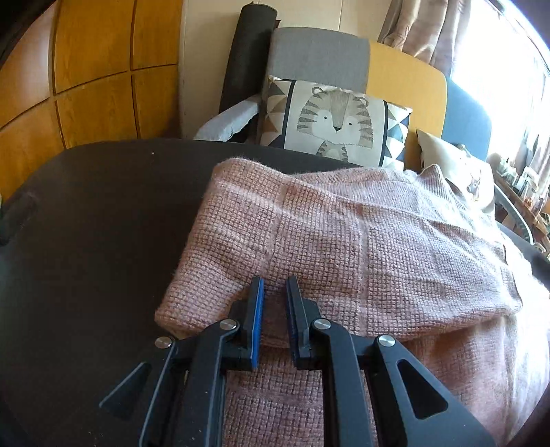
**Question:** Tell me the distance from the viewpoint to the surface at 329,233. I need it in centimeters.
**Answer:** 15.0 cm

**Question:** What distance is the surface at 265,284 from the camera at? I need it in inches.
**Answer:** 4.8 in

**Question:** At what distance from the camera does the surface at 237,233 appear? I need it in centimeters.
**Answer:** 13.1 cm

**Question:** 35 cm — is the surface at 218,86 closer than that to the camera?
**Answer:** nope

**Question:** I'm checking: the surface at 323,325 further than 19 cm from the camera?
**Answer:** nope

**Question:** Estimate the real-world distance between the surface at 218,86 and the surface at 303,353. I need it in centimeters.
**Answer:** 117.3 cm

